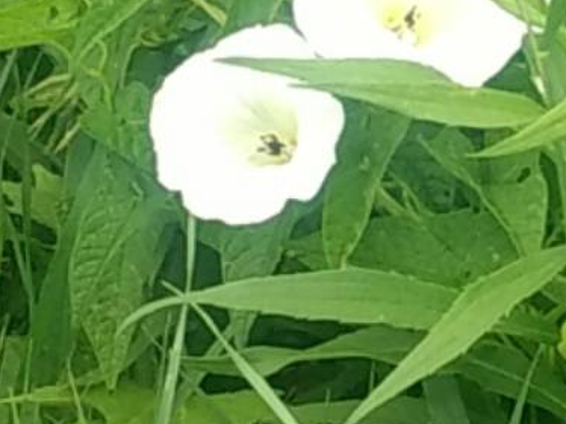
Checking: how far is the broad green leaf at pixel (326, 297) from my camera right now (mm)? 657 millimeters
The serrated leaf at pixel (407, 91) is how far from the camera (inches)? 25.0 inches
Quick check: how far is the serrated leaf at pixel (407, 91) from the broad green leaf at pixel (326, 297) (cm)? 5.2 centimeters
